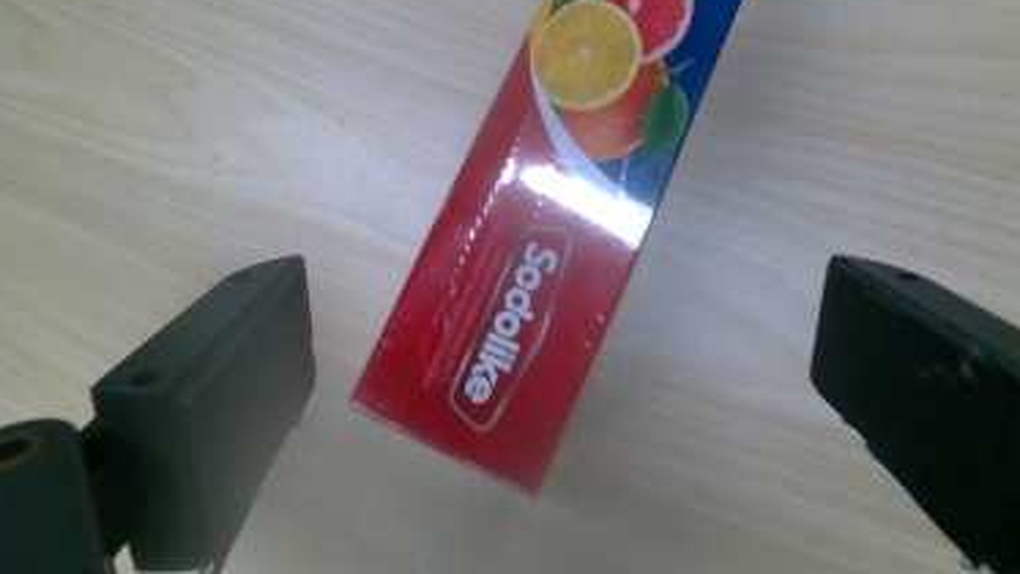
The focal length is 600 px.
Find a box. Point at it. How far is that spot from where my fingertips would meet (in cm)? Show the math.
Where the fingertips would meet: at (554, 280), depth ~ 11.2 cm
Box: at (493, 334), depth ~ 14.6 cm
Ahead = object depth - fingertip depth = 14.6 - 11.2 = 3.4 cm
Right of the fingertips ~ -1.2 cm
Down from the fingertips ~ 1.5 cm
Distance = sqrt(ahead**2 + right**2 + down**2) = sqrt(3.4**2 + (-1.2)**2 + 1.5**2) = 3.9 cm
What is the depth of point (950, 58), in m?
0.195
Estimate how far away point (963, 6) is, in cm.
19.7
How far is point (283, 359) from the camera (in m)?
0.083
